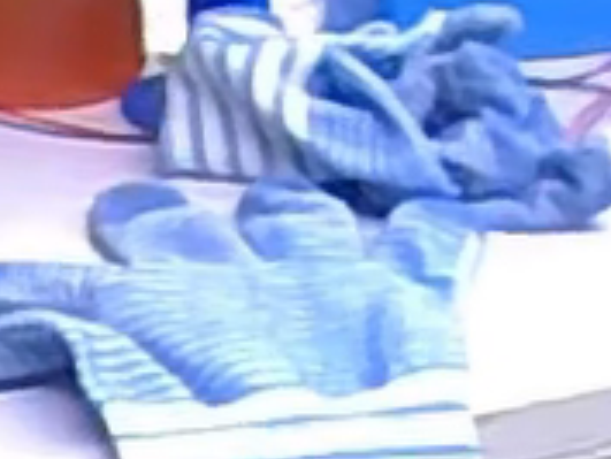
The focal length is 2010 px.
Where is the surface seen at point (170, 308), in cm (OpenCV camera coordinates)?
(-3.0, 1.8, 45.0)

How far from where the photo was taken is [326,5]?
2.137ft

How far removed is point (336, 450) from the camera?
42.2 centimetres

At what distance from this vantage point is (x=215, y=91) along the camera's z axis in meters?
0.557

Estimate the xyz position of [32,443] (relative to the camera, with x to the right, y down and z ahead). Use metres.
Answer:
(-0.056, 0.044, 0.413)

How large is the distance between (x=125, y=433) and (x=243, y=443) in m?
0.025

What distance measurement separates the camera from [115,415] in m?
0.413

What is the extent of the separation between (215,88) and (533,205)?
95mm

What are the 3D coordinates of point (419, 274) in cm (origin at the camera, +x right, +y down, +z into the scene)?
(2.7, 1.1, 48.4)

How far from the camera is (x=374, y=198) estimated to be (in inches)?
20.80

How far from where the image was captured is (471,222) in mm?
521

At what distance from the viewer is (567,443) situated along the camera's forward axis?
1.487 ft

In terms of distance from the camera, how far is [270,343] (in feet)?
1.460

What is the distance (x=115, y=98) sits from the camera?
2.022 ft
